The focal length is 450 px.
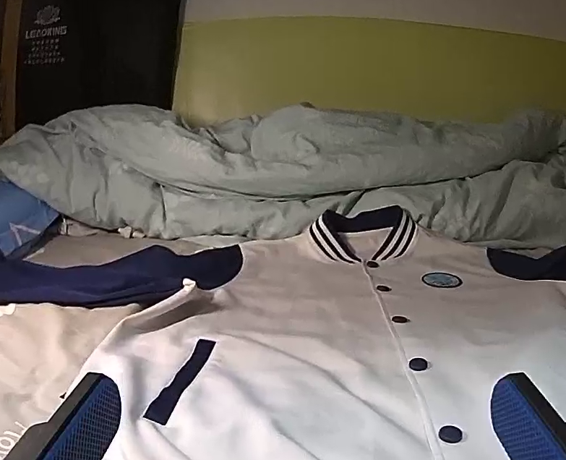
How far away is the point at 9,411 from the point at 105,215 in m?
0.649

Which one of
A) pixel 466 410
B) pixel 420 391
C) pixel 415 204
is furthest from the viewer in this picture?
pixel 415 204

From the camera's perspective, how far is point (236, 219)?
32.30 inches

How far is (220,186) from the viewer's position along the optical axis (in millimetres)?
831

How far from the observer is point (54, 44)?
1077 millimetres

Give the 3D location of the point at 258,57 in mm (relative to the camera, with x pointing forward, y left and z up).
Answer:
(1161, 71, 474)

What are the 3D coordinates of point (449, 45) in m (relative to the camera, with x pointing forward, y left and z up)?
(1.128, -0.468, 0.531)

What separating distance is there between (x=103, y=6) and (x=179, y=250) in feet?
2.555

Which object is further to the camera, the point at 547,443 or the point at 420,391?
the point at 420,391

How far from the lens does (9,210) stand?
744 mm

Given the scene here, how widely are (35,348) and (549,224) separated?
89.7 cm

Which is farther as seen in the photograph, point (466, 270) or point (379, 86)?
point (379, 86)

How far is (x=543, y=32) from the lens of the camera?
3.608 feet

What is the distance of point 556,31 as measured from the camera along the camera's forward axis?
43.12 inches

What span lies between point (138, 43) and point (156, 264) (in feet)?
2.434

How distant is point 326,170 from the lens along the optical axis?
2.684 feet

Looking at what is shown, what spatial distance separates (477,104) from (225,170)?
78.0cm

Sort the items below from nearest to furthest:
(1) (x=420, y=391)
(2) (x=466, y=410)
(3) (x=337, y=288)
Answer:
1. (2) (x=466, y=410)
2. (1) (x=420, y=391)
3. (3) (x=337, y=288)

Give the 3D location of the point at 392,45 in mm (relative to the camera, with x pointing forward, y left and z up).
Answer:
(1138, -299, 514)

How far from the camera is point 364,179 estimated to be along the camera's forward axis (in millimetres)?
828

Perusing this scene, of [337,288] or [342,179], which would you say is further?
[342,179]

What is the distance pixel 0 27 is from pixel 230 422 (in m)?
1.402

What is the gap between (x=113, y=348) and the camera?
0.384m
